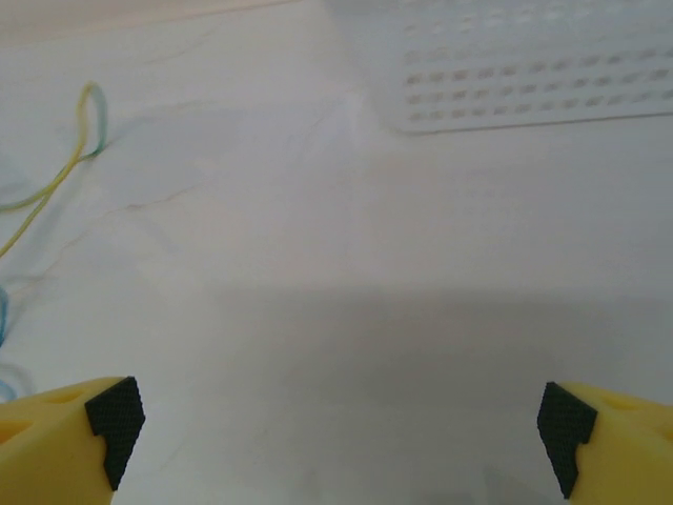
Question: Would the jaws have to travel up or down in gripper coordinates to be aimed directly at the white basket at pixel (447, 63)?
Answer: up

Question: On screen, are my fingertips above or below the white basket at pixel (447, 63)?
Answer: below

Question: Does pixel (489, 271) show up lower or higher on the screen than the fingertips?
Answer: higher

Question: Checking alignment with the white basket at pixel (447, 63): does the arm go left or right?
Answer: right

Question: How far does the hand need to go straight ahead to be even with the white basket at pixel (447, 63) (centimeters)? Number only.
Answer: 12.8

